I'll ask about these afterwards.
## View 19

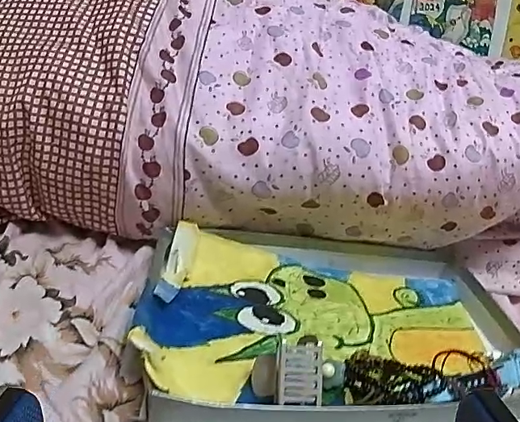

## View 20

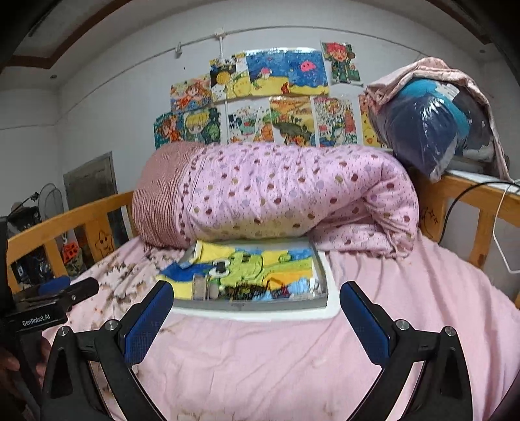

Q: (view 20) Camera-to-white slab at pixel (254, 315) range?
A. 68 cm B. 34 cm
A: B
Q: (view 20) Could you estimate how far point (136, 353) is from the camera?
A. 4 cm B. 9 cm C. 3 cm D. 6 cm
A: D
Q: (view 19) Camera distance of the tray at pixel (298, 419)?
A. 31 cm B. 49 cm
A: A
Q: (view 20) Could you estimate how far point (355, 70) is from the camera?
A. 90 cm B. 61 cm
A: A
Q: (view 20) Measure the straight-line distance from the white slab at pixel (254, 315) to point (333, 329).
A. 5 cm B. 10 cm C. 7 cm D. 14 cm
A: D
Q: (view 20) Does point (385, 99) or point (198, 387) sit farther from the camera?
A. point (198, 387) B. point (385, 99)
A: B
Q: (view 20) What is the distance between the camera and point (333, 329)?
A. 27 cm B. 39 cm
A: A
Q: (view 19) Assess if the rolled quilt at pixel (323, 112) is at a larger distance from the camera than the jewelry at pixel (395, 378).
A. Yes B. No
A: A
